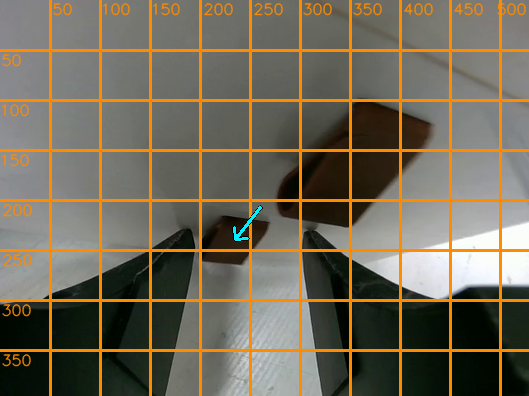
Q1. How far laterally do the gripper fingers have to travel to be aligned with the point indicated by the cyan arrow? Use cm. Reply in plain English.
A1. Something like 0.4 cm left.

